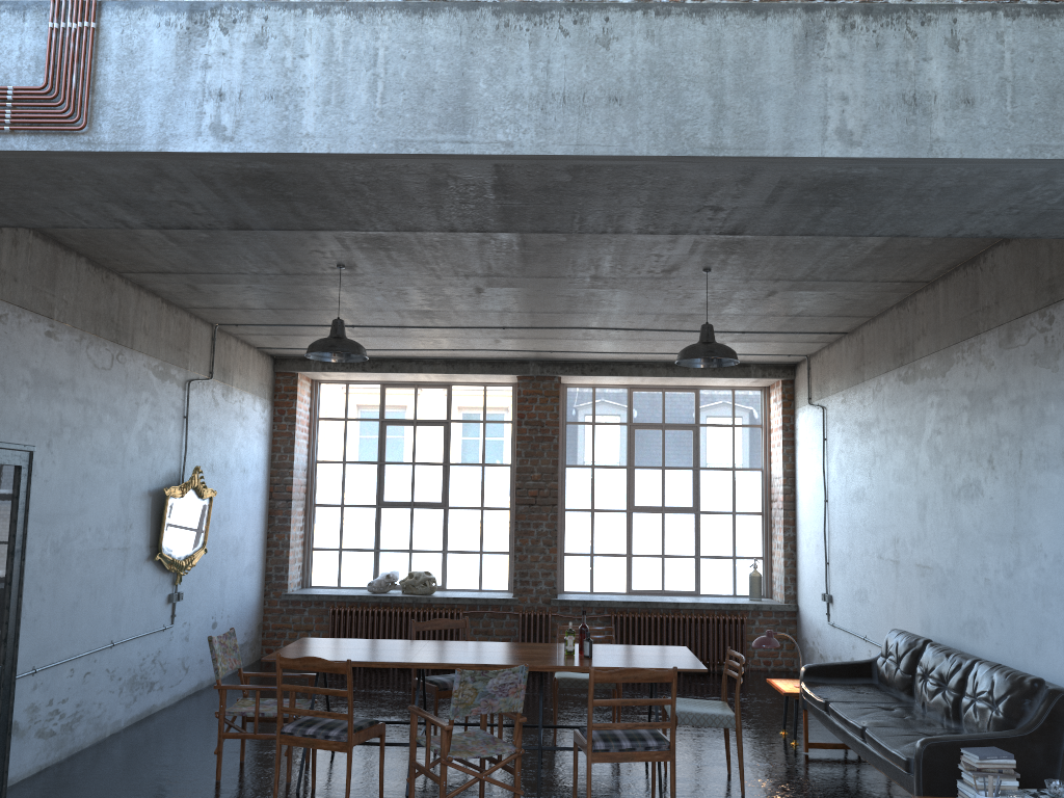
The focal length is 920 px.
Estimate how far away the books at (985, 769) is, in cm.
482.7
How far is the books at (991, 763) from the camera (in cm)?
484.0
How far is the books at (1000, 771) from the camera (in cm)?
482.5
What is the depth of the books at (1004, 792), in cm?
481.8
